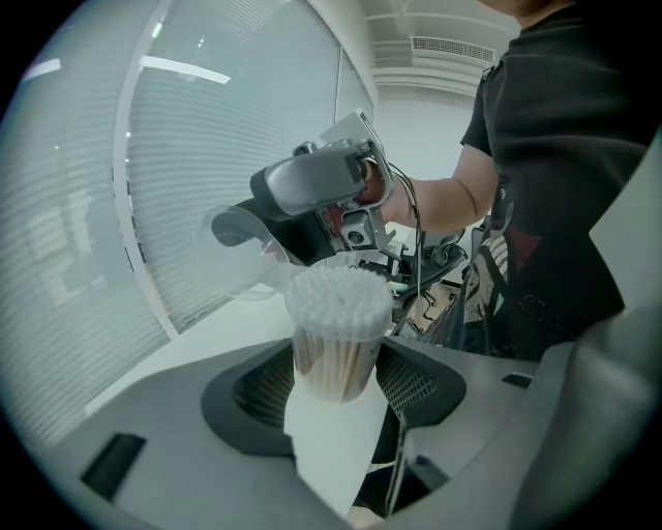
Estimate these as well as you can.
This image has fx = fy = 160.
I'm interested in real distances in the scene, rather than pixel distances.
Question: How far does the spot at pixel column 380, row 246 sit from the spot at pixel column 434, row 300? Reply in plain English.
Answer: About 202.8 centimeters apart.

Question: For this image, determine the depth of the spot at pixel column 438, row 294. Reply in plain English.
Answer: That's 186.0 centimeters.

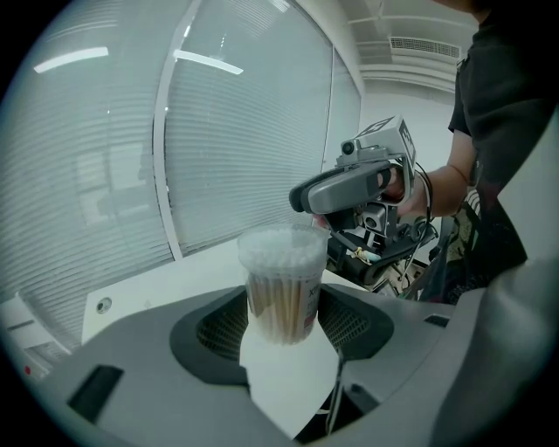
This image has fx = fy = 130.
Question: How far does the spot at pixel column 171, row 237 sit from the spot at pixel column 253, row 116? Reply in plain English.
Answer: About 58.7 centimeters apart.

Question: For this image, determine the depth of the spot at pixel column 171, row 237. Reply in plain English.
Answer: That's 38.7 centimeters.

